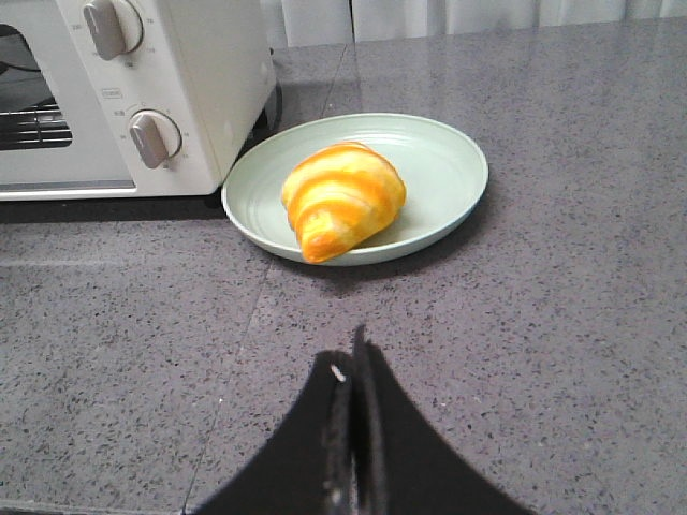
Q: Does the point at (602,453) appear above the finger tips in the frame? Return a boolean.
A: false
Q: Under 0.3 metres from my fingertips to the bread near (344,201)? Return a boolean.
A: true
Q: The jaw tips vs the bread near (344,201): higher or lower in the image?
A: lower
